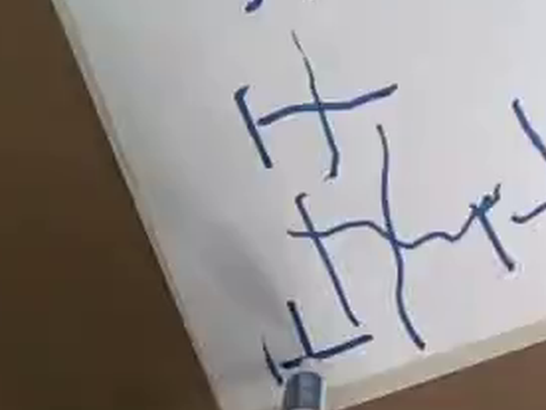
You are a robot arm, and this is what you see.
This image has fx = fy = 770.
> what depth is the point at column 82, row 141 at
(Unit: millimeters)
273 mm.
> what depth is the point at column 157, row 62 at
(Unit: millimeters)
267 mm.
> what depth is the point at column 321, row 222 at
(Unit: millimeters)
273 mm.
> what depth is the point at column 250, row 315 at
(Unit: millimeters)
280 mm.
